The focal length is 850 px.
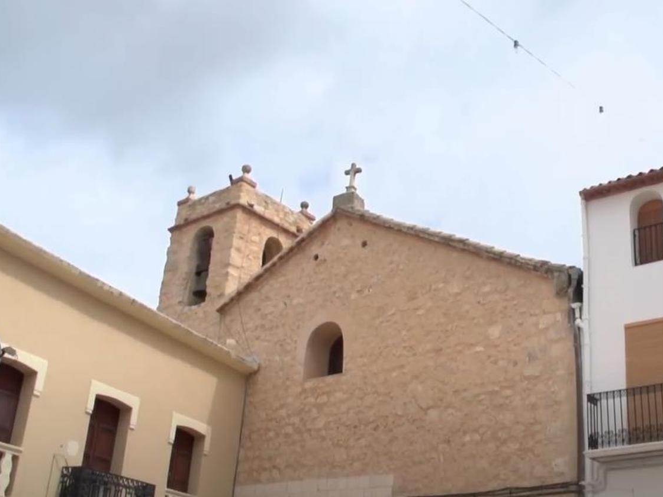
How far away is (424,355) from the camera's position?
13.0 metres

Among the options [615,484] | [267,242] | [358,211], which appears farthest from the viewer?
[267,242]

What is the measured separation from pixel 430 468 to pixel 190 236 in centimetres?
924

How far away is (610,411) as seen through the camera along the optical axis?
34.2ft

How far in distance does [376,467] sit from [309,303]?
3504 millimetres

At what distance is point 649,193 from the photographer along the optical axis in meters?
11.7

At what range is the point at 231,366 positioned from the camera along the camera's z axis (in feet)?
47.8

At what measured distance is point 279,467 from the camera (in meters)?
13.7

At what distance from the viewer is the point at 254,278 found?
16.0 m

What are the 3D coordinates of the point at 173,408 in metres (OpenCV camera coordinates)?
(-2.41, 2.44, 12.92)

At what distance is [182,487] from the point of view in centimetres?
1317

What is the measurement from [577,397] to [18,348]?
7.16m

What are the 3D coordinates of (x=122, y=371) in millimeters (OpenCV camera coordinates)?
(-3003, 1763, 12169)

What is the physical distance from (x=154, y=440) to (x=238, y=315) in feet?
13.2

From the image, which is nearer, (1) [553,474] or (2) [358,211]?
(1) [553,474]

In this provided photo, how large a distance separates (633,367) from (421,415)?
10.7ft

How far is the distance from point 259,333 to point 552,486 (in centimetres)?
647

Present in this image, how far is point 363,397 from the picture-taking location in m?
13.3

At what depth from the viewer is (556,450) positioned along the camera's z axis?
36.2ft

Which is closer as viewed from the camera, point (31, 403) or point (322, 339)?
point (31, 403)

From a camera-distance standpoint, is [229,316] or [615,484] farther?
[229,316]

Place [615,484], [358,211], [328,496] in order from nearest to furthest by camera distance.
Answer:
[615,484] → [328,496] → [358,211]

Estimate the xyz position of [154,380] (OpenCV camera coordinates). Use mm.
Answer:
(-2654, 1972, 12691)
